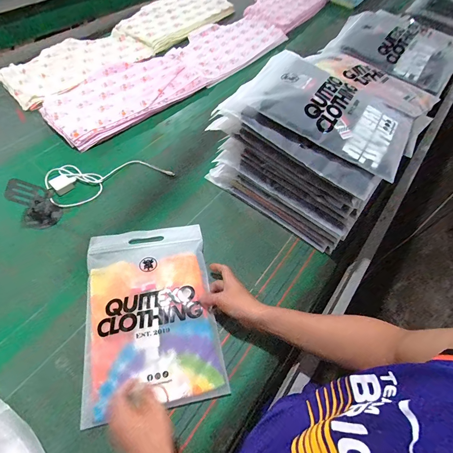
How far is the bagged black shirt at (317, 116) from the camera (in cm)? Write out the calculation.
Opposite edges: (257, 74), (403, 152)
Physical size: about 32.3 cm
Apparent size = sqrt((403 - 257)^2 + (152 - 74)^2) = 166 px
Focal length: about 280 px
Distance from the camera = focal length * physical size / apparent size = 280 * 32.3 / 166 = 54.5 cm
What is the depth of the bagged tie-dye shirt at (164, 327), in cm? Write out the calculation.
Opposite edges: (171, 227), (169, 408)
Physical size: about 36.0 cm
Apparent size = sqrt((171 - 169)^2 + (408 - 227)^2) = 181 px
Distance from the camera = focal length * physical size / apparent size = 280 * 36.0 / 181 = 55.7 cm
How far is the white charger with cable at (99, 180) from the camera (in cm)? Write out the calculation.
Opposite edges: (57, 207), (173, 171)
Physical size: about 31.5 cm
Apparent size = sqrt((173 - 57)^2 + (207 - 171)^2) = 121 px
Distance from the camera = focal length * physical size / apparent size = 280 * 31.5 / 121 = 72.9 cm
